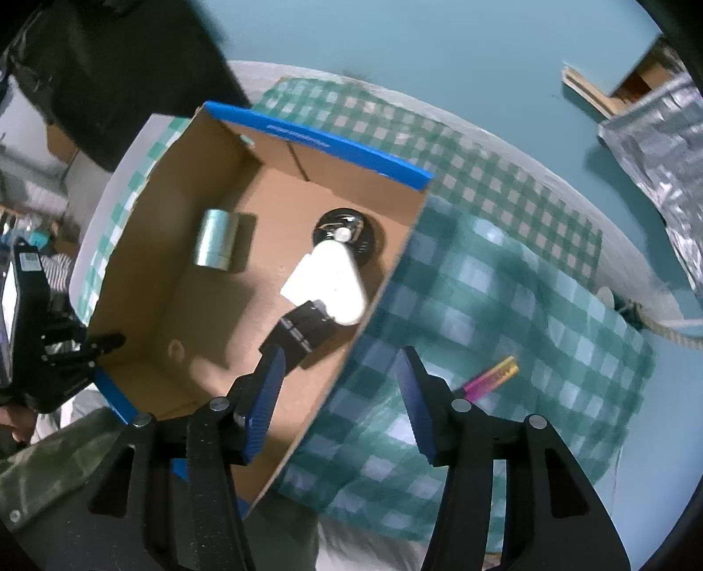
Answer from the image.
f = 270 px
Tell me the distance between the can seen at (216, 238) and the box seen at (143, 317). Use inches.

Around 5 in.

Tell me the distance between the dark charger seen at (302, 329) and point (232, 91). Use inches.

Around 44 in.

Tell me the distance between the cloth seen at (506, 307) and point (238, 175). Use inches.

Around 14 in.

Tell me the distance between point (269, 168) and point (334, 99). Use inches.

Around 22 in.

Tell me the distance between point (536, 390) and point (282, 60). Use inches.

Around 40 in.

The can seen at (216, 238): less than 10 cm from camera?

no

